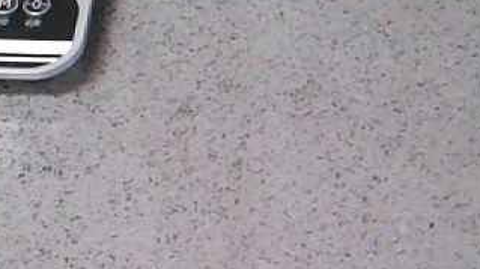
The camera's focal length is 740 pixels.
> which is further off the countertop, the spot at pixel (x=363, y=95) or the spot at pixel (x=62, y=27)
the spot at pixel (x=62, y=27)
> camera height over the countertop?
approx. 26.7 centimetres
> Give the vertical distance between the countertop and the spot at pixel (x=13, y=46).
approx. 2.1 centimetres
